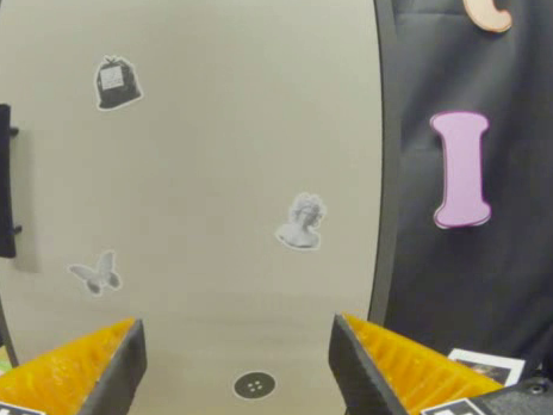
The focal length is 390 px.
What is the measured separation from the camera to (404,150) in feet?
2.726

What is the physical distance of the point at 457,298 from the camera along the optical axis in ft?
2.763

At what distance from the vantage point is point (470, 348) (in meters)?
0.847

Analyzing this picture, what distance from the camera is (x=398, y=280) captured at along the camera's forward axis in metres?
0.849

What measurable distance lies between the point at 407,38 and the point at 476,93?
0.743 feet

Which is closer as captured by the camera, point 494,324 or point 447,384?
point 447,384

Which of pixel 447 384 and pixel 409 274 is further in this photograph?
pixel 409 274

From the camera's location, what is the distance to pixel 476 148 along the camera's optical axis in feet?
2.664

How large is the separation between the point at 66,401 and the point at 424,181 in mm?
856

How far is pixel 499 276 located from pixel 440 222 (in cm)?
24.0

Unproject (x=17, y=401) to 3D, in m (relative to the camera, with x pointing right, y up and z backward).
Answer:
(-0.069, -0.065, -0.076)

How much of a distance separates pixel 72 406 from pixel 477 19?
1.102m

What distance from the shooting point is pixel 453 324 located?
847 millimetres

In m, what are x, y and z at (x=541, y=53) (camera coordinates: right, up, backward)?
(0.746, 0.444, -0.774)

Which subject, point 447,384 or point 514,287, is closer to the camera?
point 447,384

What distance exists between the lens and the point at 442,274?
0.840 metres

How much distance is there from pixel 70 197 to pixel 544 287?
41.86 inches

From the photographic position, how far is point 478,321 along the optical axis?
840 millimetres

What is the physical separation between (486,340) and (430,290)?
0.256m

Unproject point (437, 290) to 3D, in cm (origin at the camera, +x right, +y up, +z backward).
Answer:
(39.1, -22.9, -84.5)

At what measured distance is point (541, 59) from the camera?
30.55 inches
